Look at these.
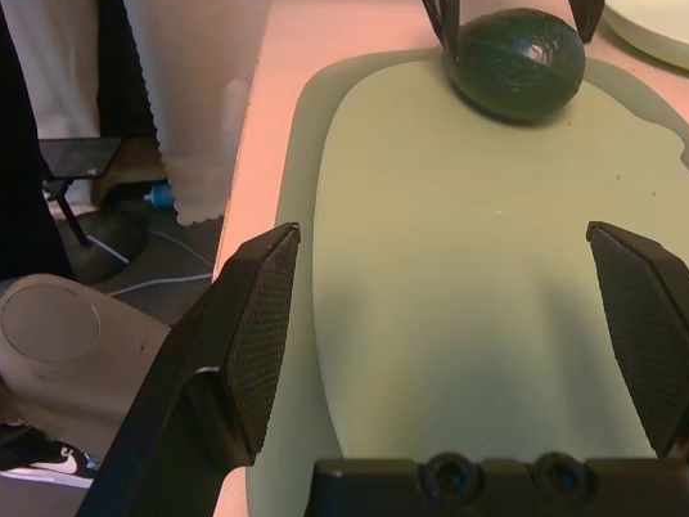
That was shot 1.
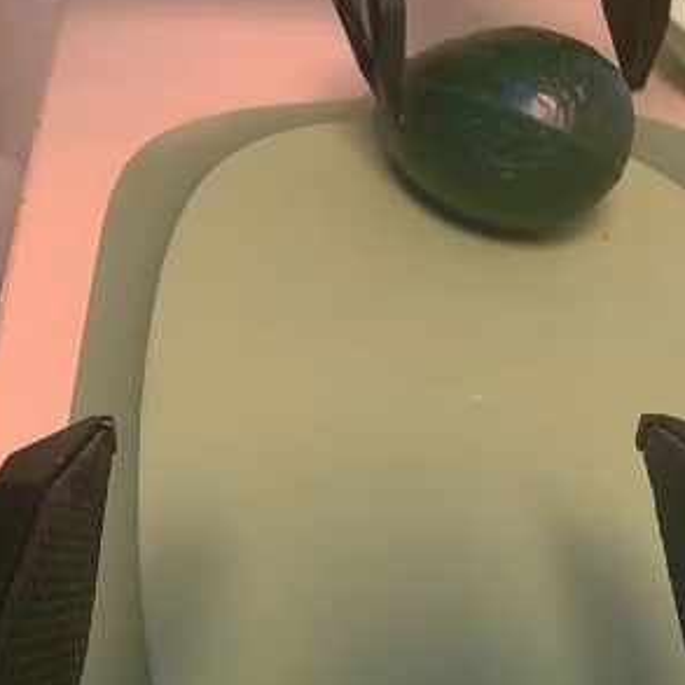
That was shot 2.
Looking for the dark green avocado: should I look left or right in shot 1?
right

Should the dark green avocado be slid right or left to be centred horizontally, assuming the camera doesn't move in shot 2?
left

